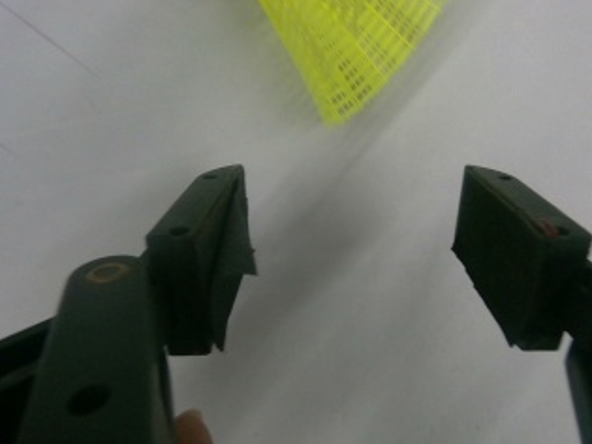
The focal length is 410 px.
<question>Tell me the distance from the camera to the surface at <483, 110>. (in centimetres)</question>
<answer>about 12.6 cm</answer>
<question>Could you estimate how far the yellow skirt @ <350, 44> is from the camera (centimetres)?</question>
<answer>about 12.0 cm</answer>
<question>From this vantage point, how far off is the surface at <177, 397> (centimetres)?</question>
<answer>about 13.2 cm</answer>
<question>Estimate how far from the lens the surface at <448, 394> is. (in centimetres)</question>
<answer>about 14.0 cm</answer>
